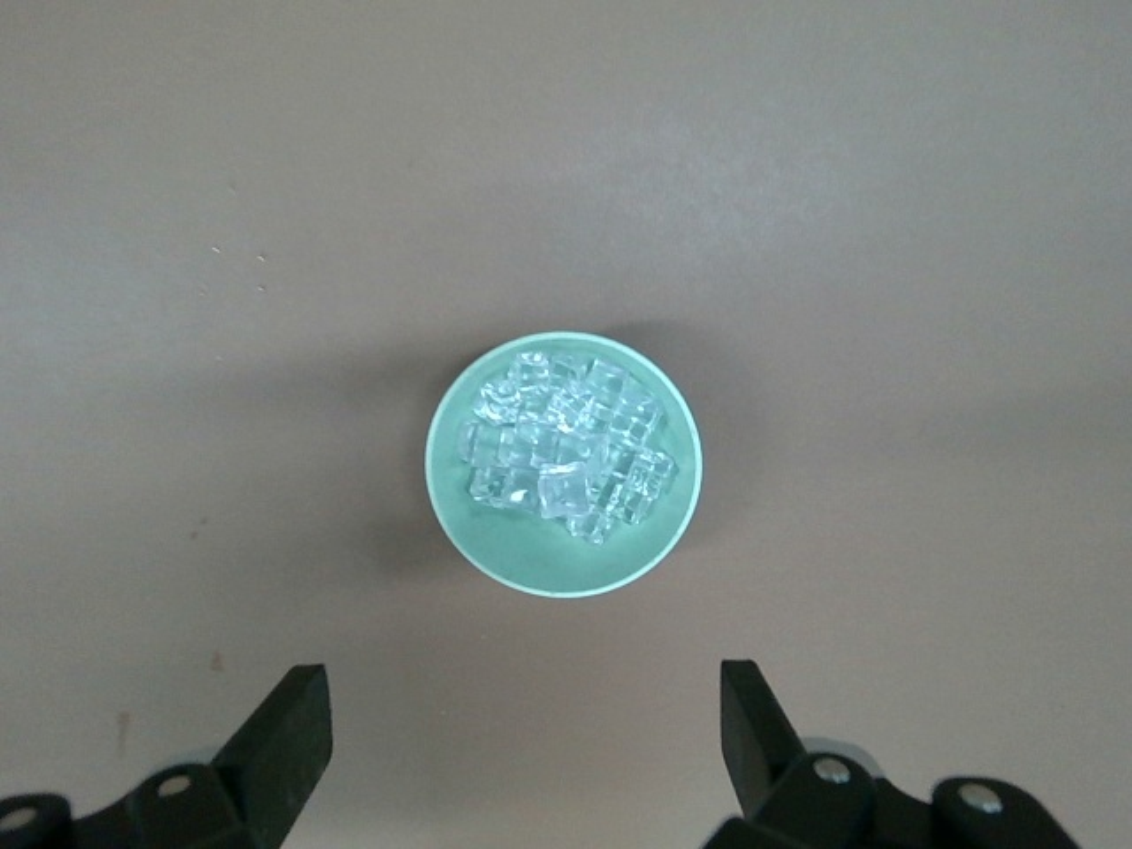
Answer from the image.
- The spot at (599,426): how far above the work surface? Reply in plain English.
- It's 26 millimeters up.
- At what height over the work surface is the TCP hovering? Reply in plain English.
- The tips are 229 millimeters up.
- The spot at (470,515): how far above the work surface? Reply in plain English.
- It's 46 millimeters up.
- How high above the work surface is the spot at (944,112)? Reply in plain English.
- It's 0 millimeters up.
